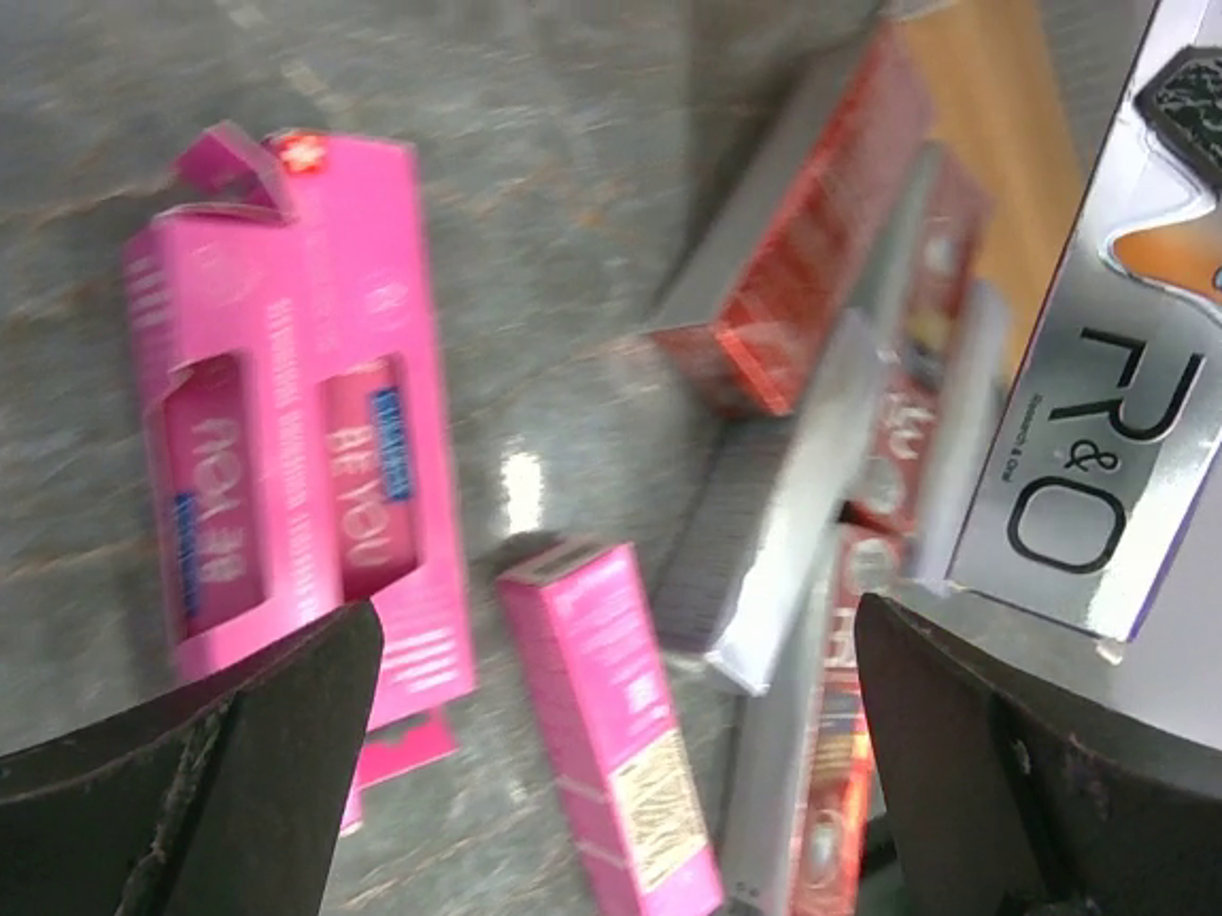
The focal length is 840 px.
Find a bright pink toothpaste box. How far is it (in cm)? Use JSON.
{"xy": [287, 360], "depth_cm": 20.3}
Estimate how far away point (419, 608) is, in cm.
23.9
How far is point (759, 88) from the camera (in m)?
0.379
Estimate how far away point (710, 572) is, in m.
0.330
